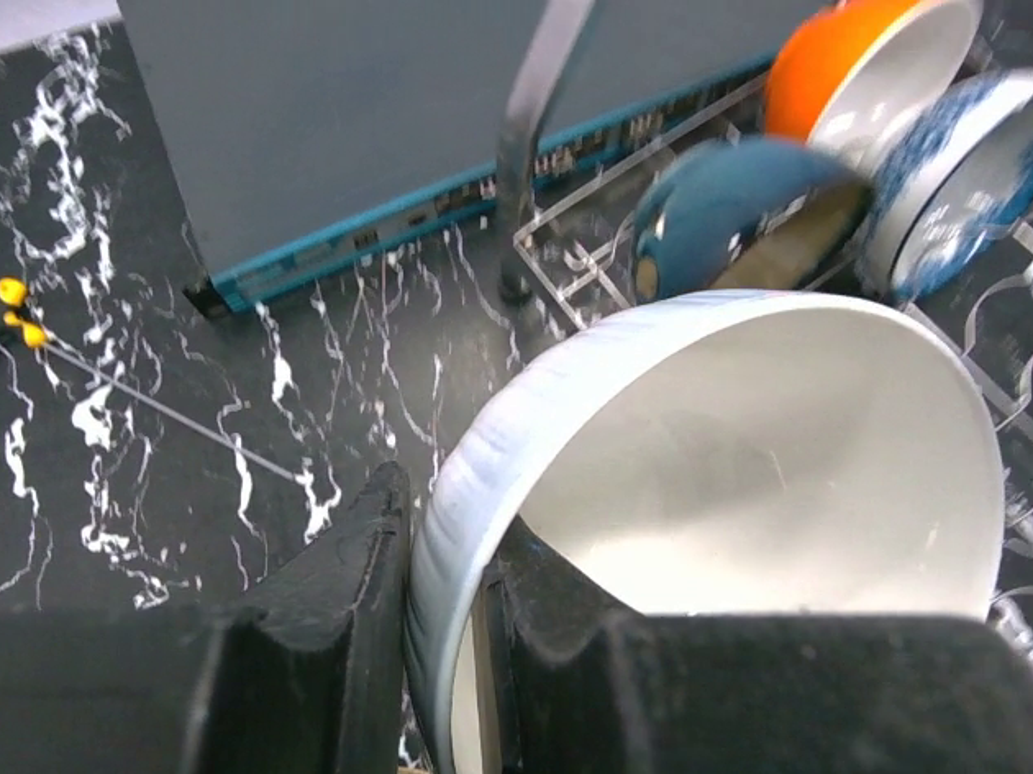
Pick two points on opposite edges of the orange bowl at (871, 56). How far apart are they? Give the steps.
Actual size ≈ 9.8 cm
Opposite edges: (769, 76), (953, 76)
Apparent size = 953 - 769 = 184 px
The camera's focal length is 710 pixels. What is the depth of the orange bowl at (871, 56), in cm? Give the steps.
Distance = focal length * actual size / apparent size = 710 * 9.8 / 184 = 37.8 cm
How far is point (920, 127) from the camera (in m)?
0.342
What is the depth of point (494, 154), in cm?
44.8
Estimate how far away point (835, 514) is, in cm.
15.9
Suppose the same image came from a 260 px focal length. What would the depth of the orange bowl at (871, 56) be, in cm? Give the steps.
Distance = focal length * actual size / apparent size = 260 * 9.8 / 184 = 13.8 cm
